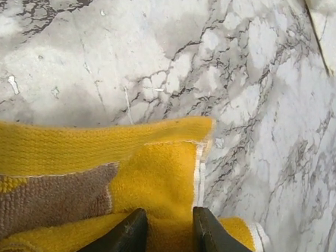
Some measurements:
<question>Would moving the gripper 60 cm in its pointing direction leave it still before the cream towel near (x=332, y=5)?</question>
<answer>no</answer>
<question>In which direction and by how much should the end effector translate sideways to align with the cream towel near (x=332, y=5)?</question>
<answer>0.195 m right</answer>
